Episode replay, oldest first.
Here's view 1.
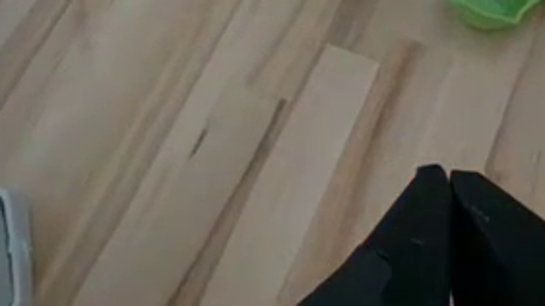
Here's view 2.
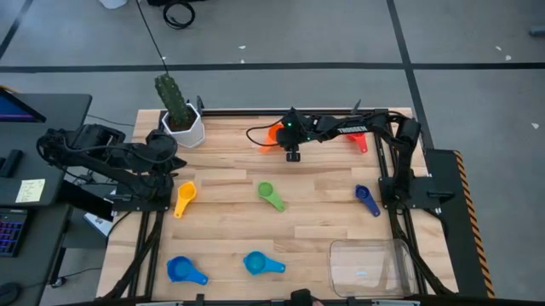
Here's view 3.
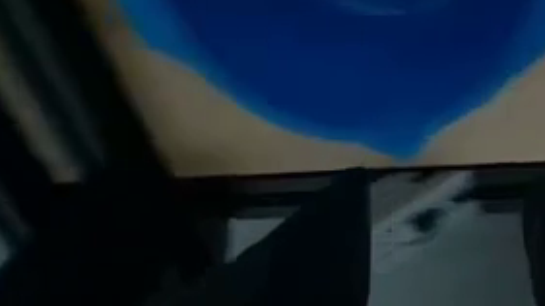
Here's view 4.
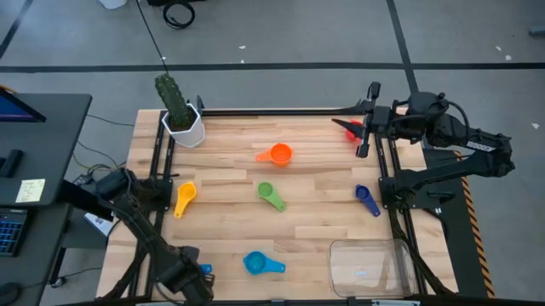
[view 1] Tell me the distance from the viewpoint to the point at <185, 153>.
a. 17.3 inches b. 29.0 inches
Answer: a
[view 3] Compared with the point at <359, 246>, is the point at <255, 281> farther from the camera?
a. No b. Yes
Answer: a
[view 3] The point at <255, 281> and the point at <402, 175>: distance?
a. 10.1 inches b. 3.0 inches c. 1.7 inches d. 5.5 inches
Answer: d
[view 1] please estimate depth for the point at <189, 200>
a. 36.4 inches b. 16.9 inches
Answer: b
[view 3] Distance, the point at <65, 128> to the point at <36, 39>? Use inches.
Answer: 1.3 inches.
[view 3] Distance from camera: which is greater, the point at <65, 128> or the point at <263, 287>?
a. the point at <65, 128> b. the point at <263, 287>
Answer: a
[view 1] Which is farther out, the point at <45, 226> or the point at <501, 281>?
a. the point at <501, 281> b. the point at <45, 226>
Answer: b
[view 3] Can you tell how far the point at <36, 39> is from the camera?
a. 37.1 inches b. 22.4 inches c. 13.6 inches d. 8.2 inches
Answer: d
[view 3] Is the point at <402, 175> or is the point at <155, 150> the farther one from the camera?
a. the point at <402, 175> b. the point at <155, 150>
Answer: b
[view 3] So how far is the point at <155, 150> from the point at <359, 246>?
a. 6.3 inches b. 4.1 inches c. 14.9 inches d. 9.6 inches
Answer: a
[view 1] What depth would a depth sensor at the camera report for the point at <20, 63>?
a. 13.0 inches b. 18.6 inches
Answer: b
